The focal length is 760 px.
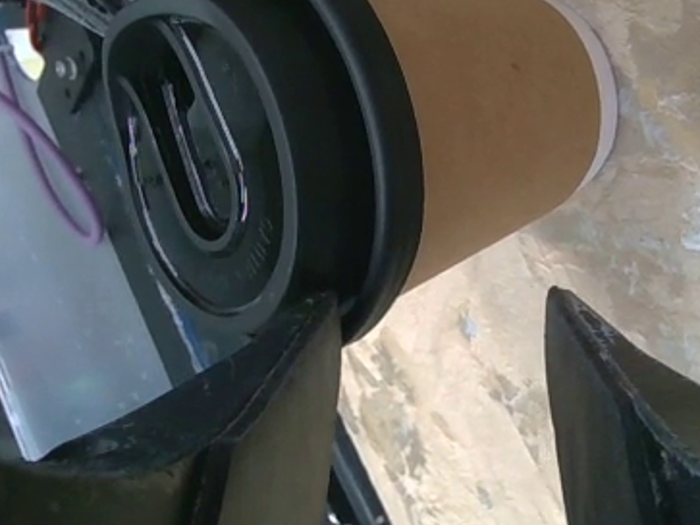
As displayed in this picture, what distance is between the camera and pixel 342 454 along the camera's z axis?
0.373 metres

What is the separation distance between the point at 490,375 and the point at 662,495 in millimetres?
201

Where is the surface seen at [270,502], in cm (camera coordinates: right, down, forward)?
(-0.9, 2.8, 9.3)

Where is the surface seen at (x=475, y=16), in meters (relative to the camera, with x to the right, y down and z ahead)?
(0.027, -0.053, 0.160)

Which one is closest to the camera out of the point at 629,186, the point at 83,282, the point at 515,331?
the point at 629,186

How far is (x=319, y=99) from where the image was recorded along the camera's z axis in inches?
5.22

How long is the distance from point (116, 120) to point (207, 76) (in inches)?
1.48

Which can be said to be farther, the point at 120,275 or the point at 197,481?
the point at 120,275

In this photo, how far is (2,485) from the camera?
4.5 cm

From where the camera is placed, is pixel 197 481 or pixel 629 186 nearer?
pixel 197 481

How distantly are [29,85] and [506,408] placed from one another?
430 millimetres

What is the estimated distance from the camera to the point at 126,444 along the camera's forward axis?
0.258 feet

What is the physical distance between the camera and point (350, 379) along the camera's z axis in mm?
341

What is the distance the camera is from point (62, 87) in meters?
0.480

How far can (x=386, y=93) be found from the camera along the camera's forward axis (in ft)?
0.428

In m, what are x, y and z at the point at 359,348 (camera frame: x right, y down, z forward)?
(0.005, 0.036, 0.328)

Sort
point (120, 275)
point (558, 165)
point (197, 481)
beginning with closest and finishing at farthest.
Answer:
point (197, 481), point (558, 165), point (120, 275)

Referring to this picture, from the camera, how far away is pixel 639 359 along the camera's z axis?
4.02 inches

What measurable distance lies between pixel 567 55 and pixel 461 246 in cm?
6.0

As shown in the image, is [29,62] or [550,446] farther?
[29,62]

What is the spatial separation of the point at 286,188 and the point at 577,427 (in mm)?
62

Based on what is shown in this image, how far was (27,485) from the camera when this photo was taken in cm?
4.6

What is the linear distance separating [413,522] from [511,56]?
232mm
